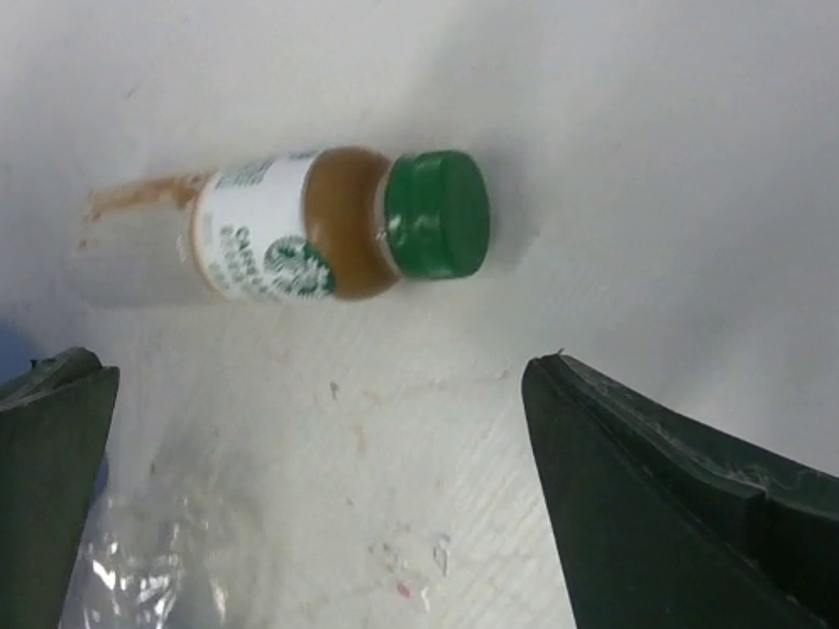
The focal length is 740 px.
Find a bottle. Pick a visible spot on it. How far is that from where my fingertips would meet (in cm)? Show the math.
Where the fingertips would meet: pixel (316, 364), depth ≈ 14.9 cm
Bottle: pixel (329, 224), depth ≈ 22.5 cm
Ahead = object depth - fingertip depth = 22.5 - 14.9 = 7.6 cm
Right of the fingertips ≈ 0.2 cm
Down from the fingertips ≈ -3.4 cm
Straight-line distance = √(ahead² + right² + down²) = √(7.6² + 0.2² + (-3.4)²) = 8.3 cm
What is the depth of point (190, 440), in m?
0.319
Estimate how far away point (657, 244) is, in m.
0.221
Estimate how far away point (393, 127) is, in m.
0.274
